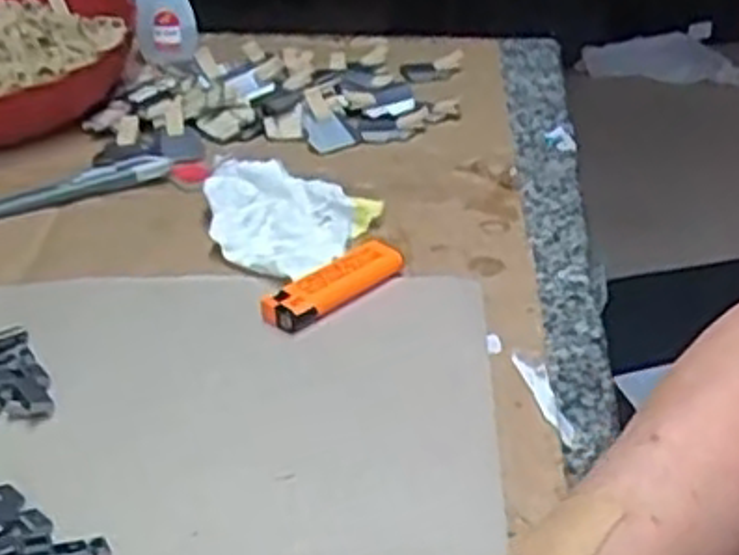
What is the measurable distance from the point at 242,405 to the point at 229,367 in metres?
0.027

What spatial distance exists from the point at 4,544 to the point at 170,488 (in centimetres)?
6.7

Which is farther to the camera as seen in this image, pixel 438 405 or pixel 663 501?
pixel 438 405

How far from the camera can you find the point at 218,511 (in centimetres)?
41.9

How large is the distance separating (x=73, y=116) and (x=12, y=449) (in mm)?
337

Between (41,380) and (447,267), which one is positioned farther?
(447,267)

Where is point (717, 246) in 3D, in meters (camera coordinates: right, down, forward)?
(0.869, -0.077, 2.604)

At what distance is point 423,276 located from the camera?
1.828ft

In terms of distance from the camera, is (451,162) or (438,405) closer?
(438,405)

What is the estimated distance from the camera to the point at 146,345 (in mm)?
511

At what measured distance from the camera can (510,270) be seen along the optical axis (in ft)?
1.866

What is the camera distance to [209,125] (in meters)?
0.729

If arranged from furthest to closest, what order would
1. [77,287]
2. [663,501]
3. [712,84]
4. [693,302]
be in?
[712,84]
[693,302]
[77,287]
[663,501]

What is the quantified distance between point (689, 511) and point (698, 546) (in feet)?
0.036

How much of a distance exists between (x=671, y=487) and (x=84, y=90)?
52.7cm

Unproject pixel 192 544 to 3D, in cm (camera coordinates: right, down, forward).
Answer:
(-6.8, 10.3, 40.6)

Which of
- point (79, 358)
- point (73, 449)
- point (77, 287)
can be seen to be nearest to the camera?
point (73, 449)

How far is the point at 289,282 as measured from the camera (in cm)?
53.5

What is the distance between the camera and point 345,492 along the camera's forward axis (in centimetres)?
43.0

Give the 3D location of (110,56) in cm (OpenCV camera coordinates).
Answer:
(-17.1, -14.5, 73.3)

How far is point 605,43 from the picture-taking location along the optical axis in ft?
8.457

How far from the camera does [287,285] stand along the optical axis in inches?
20.68

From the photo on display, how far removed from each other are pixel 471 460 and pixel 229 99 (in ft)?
1.255
